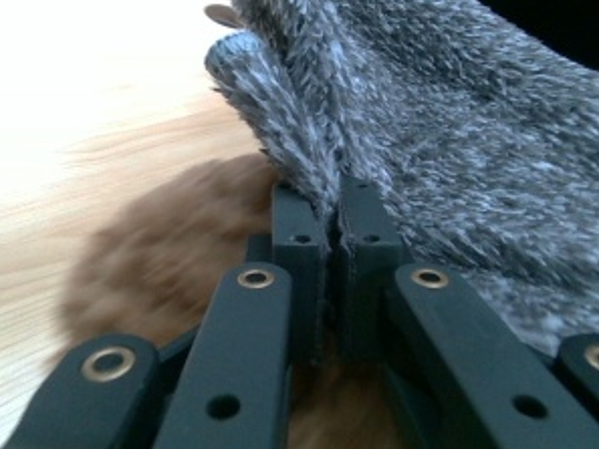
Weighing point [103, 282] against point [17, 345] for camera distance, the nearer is point [17, 345].
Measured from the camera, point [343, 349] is 9.0 cm away.
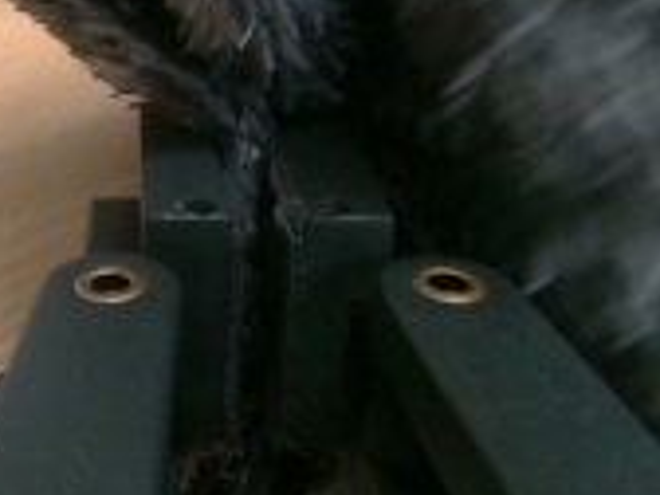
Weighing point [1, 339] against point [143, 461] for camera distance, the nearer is point [143, 461].
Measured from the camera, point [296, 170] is 9.1 cm away.
